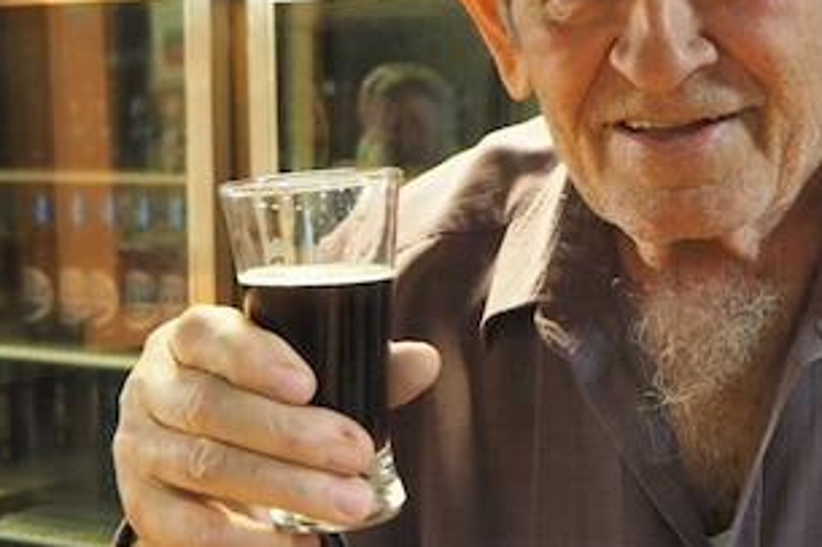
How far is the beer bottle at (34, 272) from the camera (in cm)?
330.3
